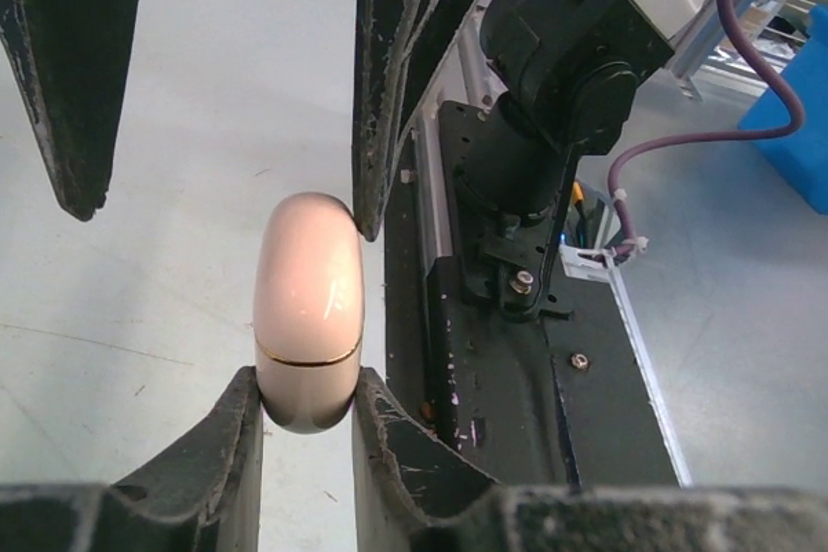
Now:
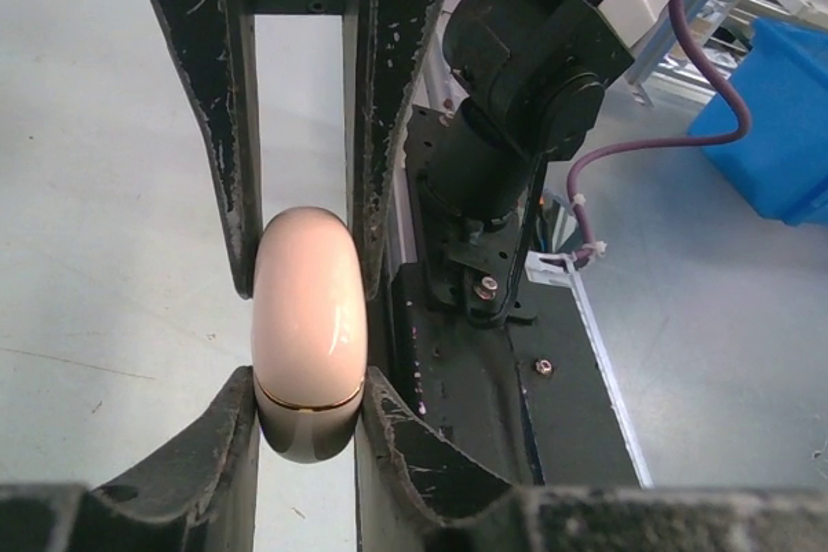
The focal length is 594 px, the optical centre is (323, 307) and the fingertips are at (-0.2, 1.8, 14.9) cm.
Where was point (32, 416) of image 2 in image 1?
[79, 397]
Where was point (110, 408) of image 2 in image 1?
[152, 391]
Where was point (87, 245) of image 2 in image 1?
[132, 237]
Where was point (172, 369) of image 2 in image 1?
[212, 356]
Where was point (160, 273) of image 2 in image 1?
[201, 264]
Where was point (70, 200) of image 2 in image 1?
[118, 194]
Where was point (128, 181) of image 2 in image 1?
[172, 176]
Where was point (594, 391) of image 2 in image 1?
[632, 387]
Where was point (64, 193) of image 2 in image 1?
[112, 188]
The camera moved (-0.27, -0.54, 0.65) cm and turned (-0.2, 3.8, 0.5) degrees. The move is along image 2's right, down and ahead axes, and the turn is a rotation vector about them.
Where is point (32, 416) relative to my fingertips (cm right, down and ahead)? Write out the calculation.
Same point in image 1: (79, 397)
Lens distortion: small
Without the rotation = (79, 397) rotated by (0.2, -3.8, -0.5) degrees = (33, 400)
Disparity in y = 400 − 416 = -16 px
Pixels from centre = 400 − 307 = 93 px
Depth = (focal length × move down − pixels from centre × move ahead) / disparity = (594 × (-0.54) − 93 × 0.65) / (-16) = (-320.76 − 60.45) / (-16) = -381.21 / (-16) = 23.8 cm
Right of the camera = (x − centre x) × depth / focal length = (32 − 323) × 23.8 / 594 = -11.7 cm
Down from the camera = (y − centre y) × depth / focal length = (416 − 307) × 23.8 / 594 = 4.4 cm
Offset = (right, down, depth) − fingertips = (-11.7, 4.4, 23.8) − (-0.2, 1.8, 14.9) = (-11.5, 2.6, 8.9) cm
If I closed now, would that point be between the fingertips? no
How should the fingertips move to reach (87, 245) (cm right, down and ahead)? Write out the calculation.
Same point in image 1: (132, 237)
Lens distortion: small, but the shift is too small to rely on once the turn is undone
Depth ≈ 29.9 cm
Right of the camera = (x − centre x) × depth / focal length = (87 − 323) × 29.9 / 594 = -11.9 cm
Down from the camera = (y − centre y) × depth / focal length = (245 − 307) × 29.9 / 594 = -3.1 cm
Offset = (right, down, depth) − fingertips = (-11.9, -3.1, 29.9) − (-0.2, 1.8, 14.9) = (-11.7, -4.9, 15.0) cm
If I closed now, would that point be between the fingertips? no
